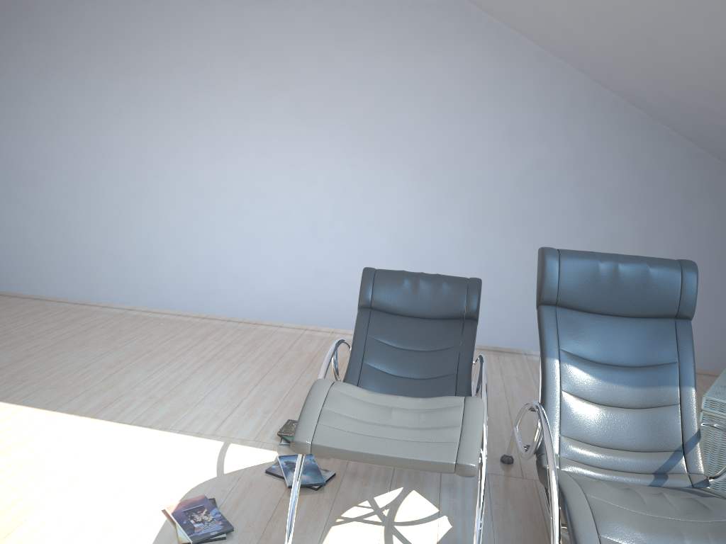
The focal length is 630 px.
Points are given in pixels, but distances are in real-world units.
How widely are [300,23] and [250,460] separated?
3733mm

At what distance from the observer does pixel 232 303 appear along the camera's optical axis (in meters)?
5.91

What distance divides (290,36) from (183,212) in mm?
1851

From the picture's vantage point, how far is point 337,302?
5.76 metres

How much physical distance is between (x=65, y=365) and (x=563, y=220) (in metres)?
4.08

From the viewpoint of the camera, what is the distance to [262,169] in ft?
18.5

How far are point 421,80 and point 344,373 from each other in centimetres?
253

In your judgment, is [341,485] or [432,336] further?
[432,336]

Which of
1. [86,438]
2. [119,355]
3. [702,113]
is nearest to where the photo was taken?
[86,438]

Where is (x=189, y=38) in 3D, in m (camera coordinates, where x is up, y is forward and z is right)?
(2.06, 5.54, -1.53)

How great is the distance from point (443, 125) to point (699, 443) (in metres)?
3.39

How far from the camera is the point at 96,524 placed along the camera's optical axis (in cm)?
270

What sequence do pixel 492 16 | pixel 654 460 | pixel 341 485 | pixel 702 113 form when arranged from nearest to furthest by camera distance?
1. pixel 654 460
2. pixel 341 485
3. pixel 702 113
4. pixel 492 16

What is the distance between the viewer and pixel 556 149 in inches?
207

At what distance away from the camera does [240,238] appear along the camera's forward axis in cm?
579

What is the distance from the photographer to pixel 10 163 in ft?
19.7

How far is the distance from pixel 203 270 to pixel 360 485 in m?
3.29

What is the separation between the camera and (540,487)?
329 cm

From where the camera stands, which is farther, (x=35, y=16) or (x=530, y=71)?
(x=35, y=16)

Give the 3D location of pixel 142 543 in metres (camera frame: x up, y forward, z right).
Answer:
(-1.12, 2.60, -0.91)

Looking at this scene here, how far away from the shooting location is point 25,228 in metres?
6.09

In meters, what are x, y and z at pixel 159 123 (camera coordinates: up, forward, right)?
(1.35, 5.71, -1.85)
